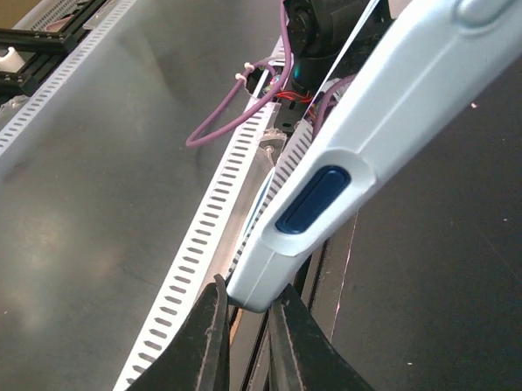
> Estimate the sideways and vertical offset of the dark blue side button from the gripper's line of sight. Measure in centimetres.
right by 1.2 cm, up by 4.0 cm
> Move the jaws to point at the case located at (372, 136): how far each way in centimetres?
right by 1.9 cm, up by 5.4 cm
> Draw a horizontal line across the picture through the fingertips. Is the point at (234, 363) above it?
no
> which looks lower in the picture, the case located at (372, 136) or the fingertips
the fingertips
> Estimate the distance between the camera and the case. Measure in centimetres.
around 5.4 cm
